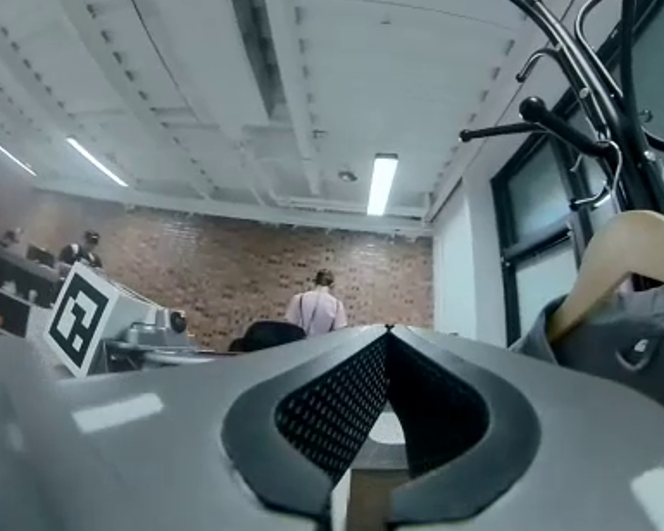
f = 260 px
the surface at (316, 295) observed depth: 2.36 m
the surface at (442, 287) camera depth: 2.94 m
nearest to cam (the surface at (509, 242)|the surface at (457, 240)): The surface at (509, 242)
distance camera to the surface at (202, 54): 1.28 m
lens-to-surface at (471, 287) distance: 2.06 m
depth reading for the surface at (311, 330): 2.28 m
